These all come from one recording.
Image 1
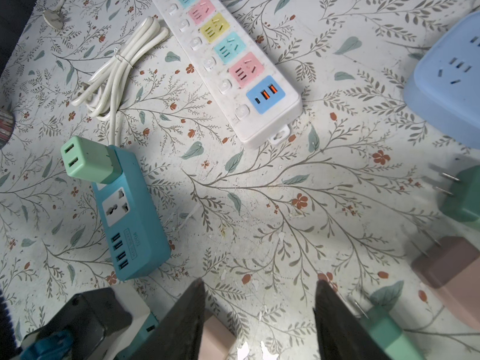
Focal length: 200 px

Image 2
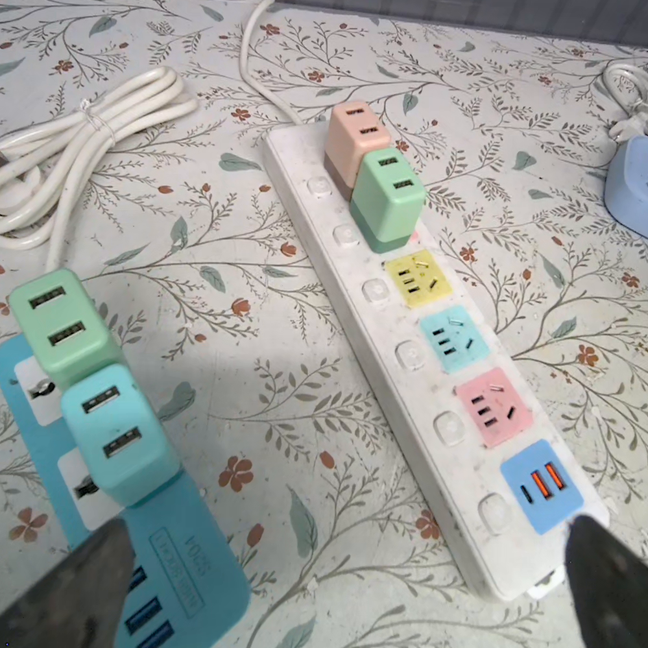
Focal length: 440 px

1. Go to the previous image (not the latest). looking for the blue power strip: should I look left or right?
left
